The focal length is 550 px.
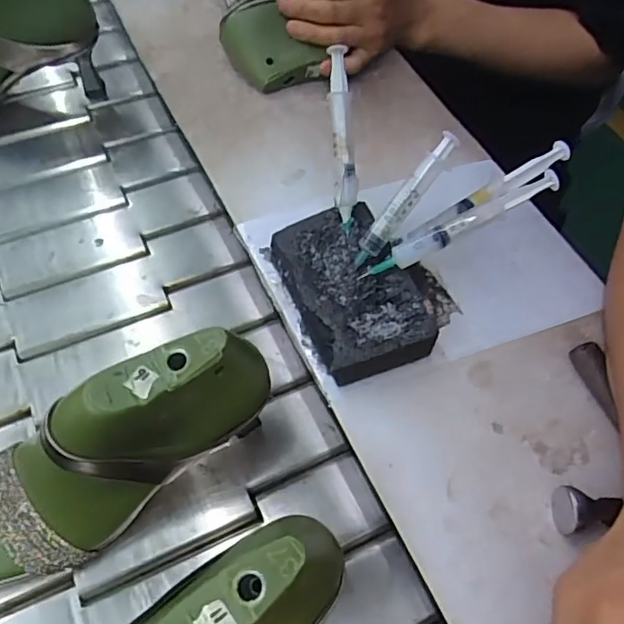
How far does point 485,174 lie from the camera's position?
51.7 cm

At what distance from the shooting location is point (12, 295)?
18.69 inches

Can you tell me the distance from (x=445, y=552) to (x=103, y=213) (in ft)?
1.359

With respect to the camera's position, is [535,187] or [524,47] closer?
[535,187]

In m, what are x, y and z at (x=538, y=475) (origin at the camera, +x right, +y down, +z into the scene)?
(0.151, 0.109, 0.366)

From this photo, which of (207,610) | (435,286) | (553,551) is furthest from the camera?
(435,286)

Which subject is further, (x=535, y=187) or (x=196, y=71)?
(x=196, y=71)

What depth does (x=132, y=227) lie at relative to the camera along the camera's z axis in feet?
1.698

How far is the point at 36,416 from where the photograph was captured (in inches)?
16.52

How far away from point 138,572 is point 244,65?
17.84 inches

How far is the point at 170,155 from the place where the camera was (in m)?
0.563

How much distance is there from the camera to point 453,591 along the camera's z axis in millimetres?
321

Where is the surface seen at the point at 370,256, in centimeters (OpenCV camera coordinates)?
(4.2, -4.0, 40.1)

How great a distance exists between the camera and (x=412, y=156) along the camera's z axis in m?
0.524

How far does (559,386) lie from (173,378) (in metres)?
0.275

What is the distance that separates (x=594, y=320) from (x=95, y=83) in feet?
1.798

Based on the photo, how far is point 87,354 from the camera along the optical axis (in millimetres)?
450

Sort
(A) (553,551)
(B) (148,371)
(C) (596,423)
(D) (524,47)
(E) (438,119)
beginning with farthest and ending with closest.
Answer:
(D) (524,47) → (E) (438,119) → (C) (596,423) → (A) (553,551) → (B) (148,371)

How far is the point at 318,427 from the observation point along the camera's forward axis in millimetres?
425

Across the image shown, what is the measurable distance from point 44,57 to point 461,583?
1.918 feet

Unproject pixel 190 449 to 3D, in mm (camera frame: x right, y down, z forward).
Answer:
(-75, 84, 338)

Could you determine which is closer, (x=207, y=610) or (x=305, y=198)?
(x=207, y=610)

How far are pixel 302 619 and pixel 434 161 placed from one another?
297 millimetres
